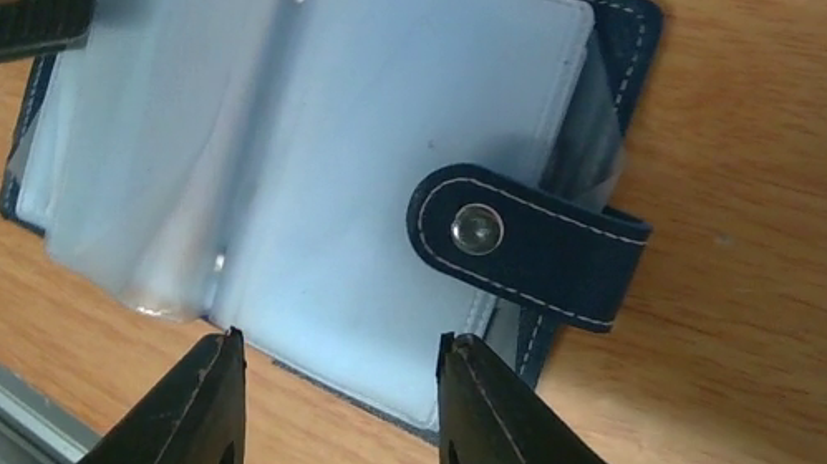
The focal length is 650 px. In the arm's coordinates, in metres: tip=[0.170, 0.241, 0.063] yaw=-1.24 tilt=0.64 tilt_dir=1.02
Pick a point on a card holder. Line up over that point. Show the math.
Card holder: at (305, 121)
Spot straight below the gripper: (435, 304)
Gap right in the image ≈ -0.029 m
Gap up in the image ≈ 0.039 m
Image right, in the arm's axes = (cos(yaw), sin(yaw)) = (cos(-1.24), sin(-1.24)) = (0.325, -0.946)
Image up, in the arm's axes = (-sin(yaw), cos(yaw)) = (0.946, 0.325)
Move = gap right * image right + gap up * image up = -0.029 * (0.325, -0.946) + 0.039 * (0.946, 0.325) = (0.027, 0.040) m
Target = tip + move = (0.170, 0.241) + (0.027, 0.040) = (0.197, 0.281) m
Distance to move = sqrt(0.027^2 + 0.040^2) = 0.048 m
Already lined up (within 0.02 m)? 0.048 >= 0.02, so no
